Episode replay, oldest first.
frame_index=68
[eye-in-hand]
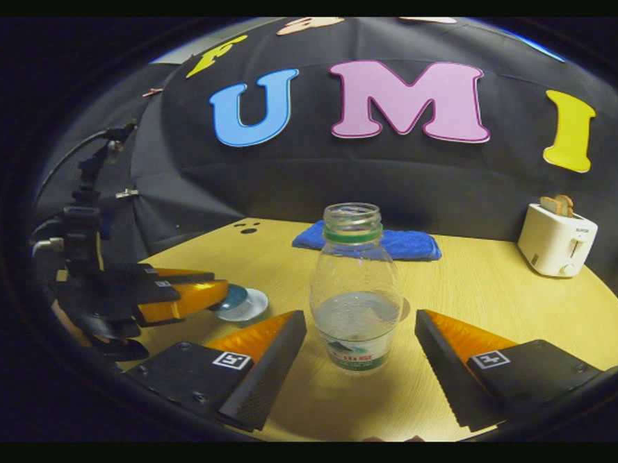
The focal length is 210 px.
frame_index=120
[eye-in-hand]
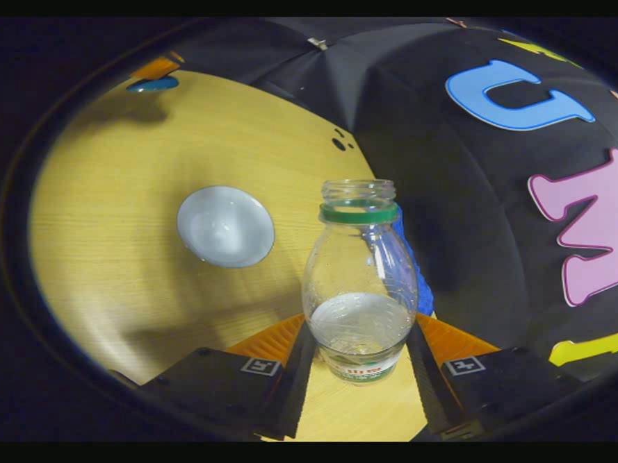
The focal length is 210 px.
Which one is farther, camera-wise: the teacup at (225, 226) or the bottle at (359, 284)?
the teacup

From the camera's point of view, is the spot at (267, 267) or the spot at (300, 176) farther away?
the spot at (300, 176)

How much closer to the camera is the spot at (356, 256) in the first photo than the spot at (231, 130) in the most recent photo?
16.1 centimeters

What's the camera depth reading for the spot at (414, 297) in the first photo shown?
30.0 centimeters

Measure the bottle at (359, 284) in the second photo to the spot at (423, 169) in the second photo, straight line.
46.7 centimeters

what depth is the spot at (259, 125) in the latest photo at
33.6 centimeters

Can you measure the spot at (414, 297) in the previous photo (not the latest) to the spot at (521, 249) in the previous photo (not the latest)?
36.9 centimeters

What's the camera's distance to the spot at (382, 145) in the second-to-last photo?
45.3 centimeters

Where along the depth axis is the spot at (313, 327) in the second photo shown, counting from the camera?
10.8 centimeters

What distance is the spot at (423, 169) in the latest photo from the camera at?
43.4 centimeters

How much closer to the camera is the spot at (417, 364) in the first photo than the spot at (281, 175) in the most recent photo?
14.1 centimeters

